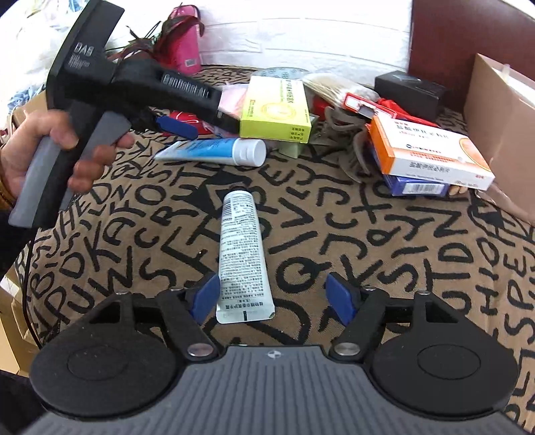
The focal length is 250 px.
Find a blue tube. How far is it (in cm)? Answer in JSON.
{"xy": [214, 150], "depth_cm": 24.3}
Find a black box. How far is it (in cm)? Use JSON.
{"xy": [407, 90], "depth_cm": 27.7}
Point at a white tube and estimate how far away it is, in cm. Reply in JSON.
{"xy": [241, 254], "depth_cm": 16.7}
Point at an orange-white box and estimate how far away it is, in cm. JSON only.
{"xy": [431, 154], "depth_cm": 16.7}
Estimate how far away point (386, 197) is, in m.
0.209
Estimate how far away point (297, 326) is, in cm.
14.4
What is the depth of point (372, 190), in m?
0.216
